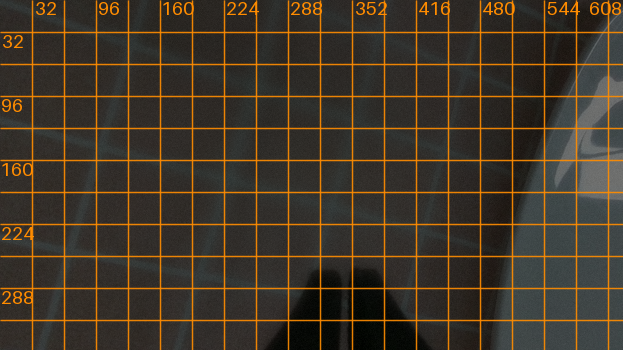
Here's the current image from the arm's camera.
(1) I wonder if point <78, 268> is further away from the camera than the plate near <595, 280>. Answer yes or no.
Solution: no
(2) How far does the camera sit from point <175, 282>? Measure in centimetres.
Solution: 21.3 cm
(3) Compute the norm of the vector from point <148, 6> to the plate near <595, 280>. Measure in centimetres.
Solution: 25.0 cm
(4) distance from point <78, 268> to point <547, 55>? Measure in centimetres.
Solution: 23.5 cm
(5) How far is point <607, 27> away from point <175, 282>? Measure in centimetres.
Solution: 22.3 cm
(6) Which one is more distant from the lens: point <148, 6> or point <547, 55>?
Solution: point <547, 55>
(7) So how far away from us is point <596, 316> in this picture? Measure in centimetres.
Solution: 27.9 cm
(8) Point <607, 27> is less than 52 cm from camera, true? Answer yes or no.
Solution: yes
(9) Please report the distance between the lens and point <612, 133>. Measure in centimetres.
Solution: 27.4 cm
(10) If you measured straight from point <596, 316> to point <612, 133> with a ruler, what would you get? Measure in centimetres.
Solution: 9.5 cm
